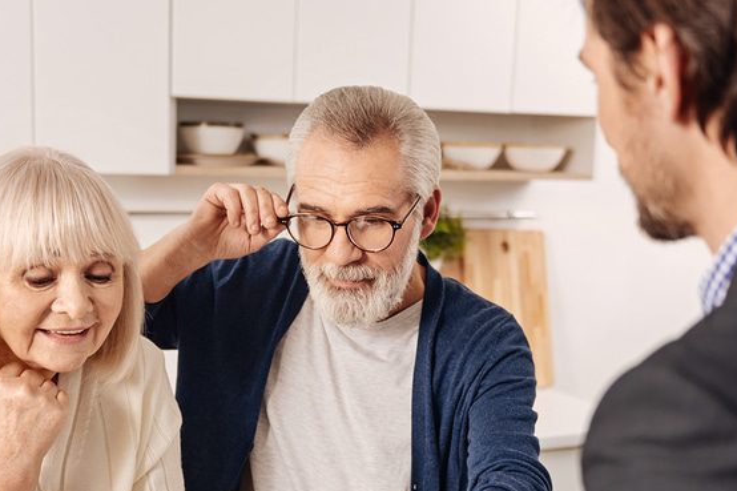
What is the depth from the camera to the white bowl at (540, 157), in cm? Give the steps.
Opposite edges: (503, 156), (568, 158)
Actual span across the line of sight: about 18.9 cm
Span in pixels = sqrt((568 - 503)^2 + (158 - 156)^2) = 65 px
Focal length: about 1110 px
Distance from the camera = focal length * actual span / span in pixels = 1110 * 18.9 / 65 = 322.8 cm
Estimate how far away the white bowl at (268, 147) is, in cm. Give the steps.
Opposite edges: (252, 146), (288, 146)
Actual span across the line of sight: about 9.7 cm
Span in pixels = 288 - 252 = 36 px
Distance from the camera = focal length * actual span / span in pixels = 1110 * 9.7 / 36 = 299.1 cm
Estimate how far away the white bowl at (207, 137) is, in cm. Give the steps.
Opposite edges: (177, 137), (244, 140)
Actual span across the line of sight: about 17.3 cm
Span in pixels = sqrt((244 - 177)^2 + (140 - 137)^2) = 67 px
Distance from the camera = focal length * actual span / span in pixels = 1110 * 17.3 / 67 = 286.6 cm
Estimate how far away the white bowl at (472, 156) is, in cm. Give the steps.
Opposite edges: (442, 154), (501, 156)
Actual span across the line of sight: about 16.8 cm
Span in pixels = sqrt((501 - 442)^2 + (156 - 154)^2) = 59 px
Distance from the camera = focal length * actual span / span in pixels = 1110 * 16.8 / 59 = 316.1 cm
